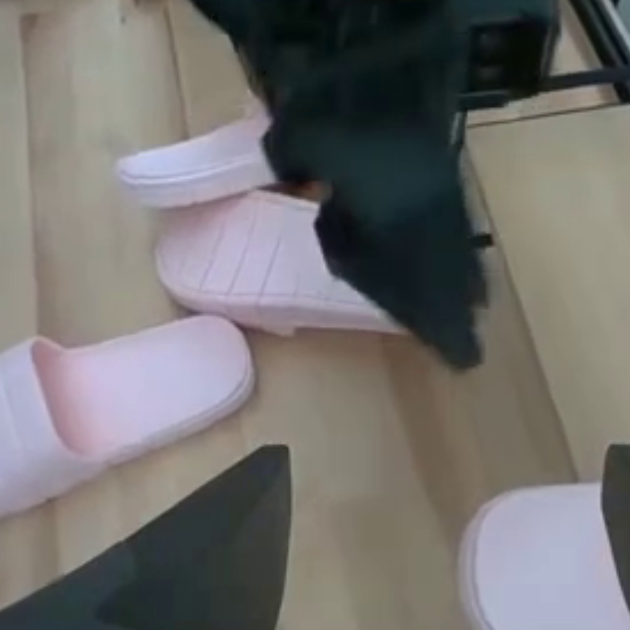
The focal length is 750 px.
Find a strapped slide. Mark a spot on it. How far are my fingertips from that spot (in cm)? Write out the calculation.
Where the fingertips would meet: pixel (459, 470), depth ≈ 10.9 cm
Strapped slide: pixel (51, 413), depth ≈ 48.2 cm
Forward = object depth - fingertip depth = 48.2 - 10.9 = 37.3 cm
Right of the fingertips ≈ -22.8 cm
Down from the fingertips ≈ 2.7 cm
Straight-line distance = sqrt(forward^2 + right^2 + down^2) = sqrt(37.3^2 + (-22.8)^2 + 2.7^2) = 43.8 cm
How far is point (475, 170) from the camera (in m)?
0.459
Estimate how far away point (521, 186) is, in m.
0.454
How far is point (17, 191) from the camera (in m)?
0.623
